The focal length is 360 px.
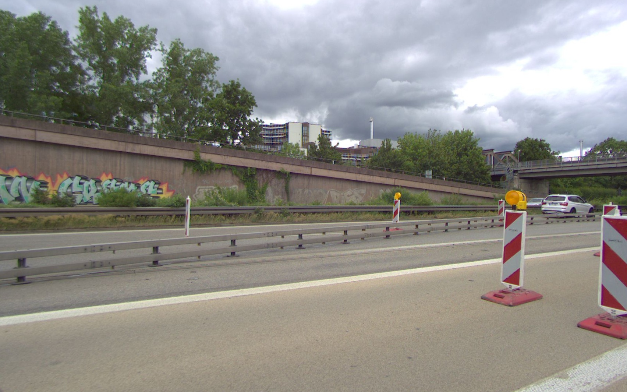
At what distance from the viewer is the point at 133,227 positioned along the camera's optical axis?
1360 cm

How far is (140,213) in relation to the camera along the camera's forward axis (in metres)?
14.8

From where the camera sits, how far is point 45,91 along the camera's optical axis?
35819 mm

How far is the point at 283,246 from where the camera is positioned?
982cm

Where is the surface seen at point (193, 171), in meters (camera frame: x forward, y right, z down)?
(27.33, -9.16, -1.80)

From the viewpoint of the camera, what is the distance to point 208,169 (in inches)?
1091

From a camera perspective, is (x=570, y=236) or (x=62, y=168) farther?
(x=62, y=168)

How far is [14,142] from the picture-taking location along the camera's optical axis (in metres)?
21.7

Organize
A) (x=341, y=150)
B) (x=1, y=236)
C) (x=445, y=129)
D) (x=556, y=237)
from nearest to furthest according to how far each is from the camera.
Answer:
(x=1, y=236) < (x=556, y=237) < (x=341, y=150) < (x=445, y=129)

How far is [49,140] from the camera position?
2262cm

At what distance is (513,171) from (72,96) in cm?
7141

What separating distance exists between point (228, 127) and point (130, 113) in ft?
36.5

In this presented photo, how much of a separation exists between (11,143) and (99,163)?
4824 millimetres

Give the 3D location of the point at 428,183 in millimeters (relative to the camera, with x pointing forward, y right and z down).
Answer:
(40265, 12566, -1387)

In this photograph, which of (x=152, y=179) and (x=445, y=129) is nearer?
(x=152, y=179)

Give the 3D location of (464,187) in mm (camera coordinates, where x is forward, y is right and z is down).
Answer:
(43503, 17903, -931)

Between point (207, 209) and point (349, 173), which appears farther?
point (349, 173)

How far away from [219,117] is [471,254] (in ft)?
114

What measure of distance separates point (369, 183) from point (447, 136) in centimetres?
3681

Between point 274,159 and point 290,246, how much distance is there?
70.1ft

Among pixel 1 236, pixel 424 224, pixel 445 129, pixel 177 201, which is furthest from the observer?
pixel 445 129

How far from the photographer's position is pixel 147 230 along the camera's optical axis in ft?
41.6

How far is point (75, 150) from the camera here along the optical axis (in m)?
23.3
